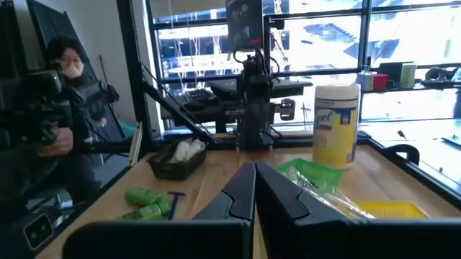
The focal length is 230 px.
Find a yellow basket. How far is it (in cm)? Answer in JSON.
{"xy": [385, 209], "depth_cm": 35.9}
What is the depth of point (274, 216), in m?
0.073
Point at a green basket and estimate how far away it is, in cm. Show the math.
Position in the image: (324, 176)
Edge pixels: (287, 162), (339, 183)
Size in pixels = √((339 − 287)² + (183 − 162)²) = 56 px
Real size ≈ 11.6 cm
Distance = focal length × real size / size in pixels = 230 × 11.6 / 56 = 47.6 cm
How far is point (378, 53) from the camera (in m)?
3.353
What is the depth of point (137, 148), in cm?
73.5
